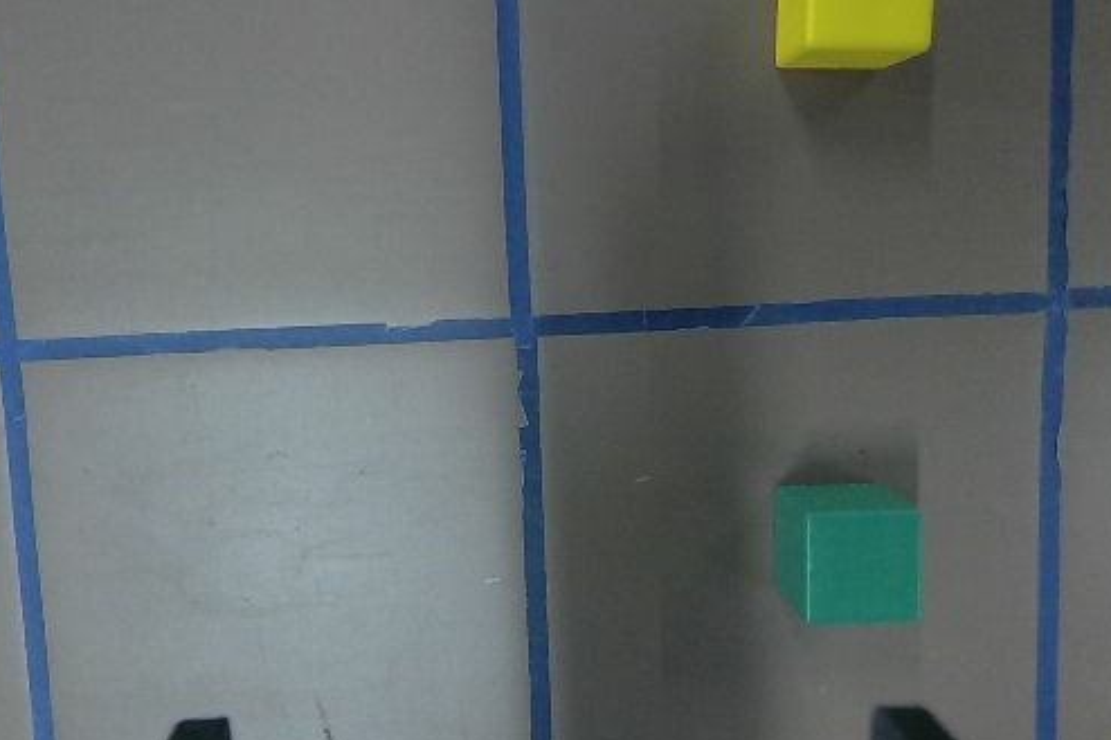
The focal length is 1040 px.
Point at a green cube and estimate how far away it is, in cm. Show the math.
Location: (848, 538)
Edges: (777, 554), (920, 554)
Apparent size = 920 - 777 = 143 px
True size ≈ 6.1 cm
Distance = focal length × true size / apparent size = 1040 × 6.1 / 143 = 44.4 cm
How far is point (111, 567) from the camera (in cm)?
49.7
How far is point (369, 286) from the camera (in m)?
0.479
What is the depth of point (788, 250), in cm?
47.3
